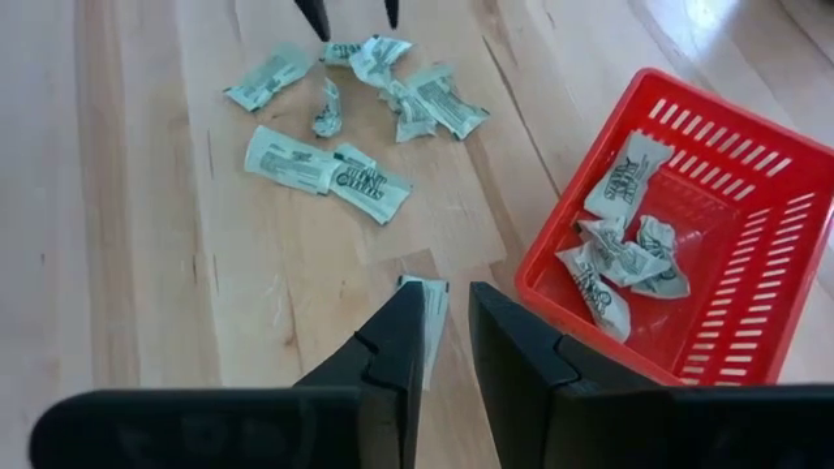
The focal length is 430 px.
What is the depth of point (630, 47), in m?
0.310
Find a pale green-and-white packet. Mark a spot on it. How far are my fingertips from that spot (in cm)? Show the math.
Where the fingertips would meet: at (457, 305), depth ≈ 10.9 cm
Pale green-and-white packet: at (288, 65), depth ≈ 30.8 cm
Forward = object depth - fingertip depth = 30.8 - 10.9 = 19.9 cm
Right of the fingertips ≈ -10.3 cm
Down from the fingertips ≈ -14.0 cm
Straight-line distance = sqrt(forward^2 + right^2 + down^2) = sqrt(19.9^2 + (-10.3)^2 + (-14.0)^2) = 26.4 cm
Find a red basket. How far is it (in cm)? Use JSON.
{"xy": [743, 186], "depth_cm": 25.0}
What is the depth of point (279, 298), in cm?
24.9
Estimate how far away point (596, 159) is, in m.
0.222
